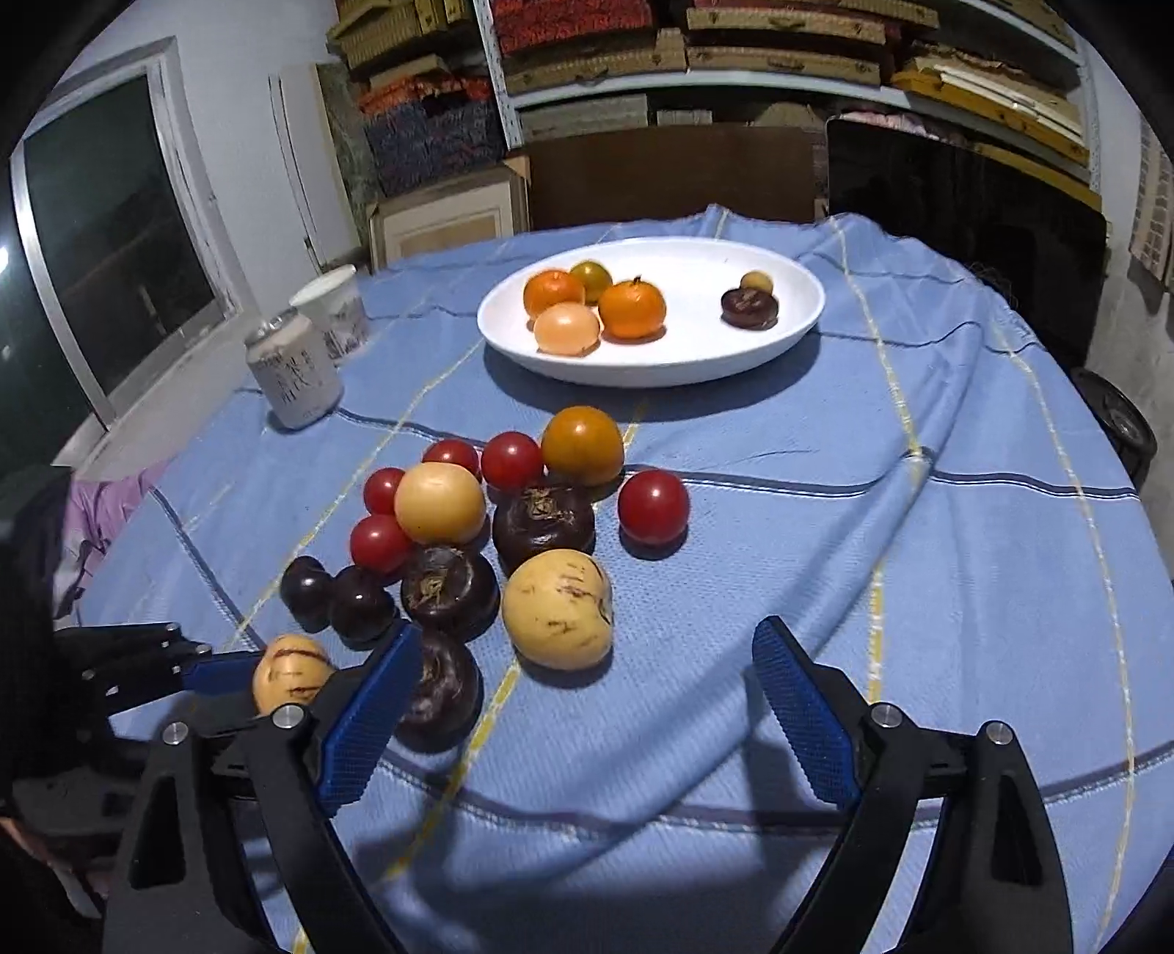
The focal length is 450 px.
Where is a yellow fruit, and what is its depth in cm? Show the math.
Pixel: (556, 601)
Edges: (557, 550), (557, 669)
Apparent size = 669 - 550 = 119 px
True size ≈ 4.0 cm
Depth = focal length · true size / apparent size = 450 · 4.0 / 119 = 15.1 cm
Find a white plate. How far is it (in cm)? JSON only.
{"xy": [695, 273], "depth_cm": 36.8}
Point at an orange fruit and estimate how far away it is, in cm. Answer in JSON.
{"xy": [633, 310], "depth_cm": 27.7}
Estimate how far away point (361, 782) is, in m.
0.070
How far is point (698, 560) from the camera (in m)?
0.182
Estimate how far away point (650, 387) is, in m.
0.243
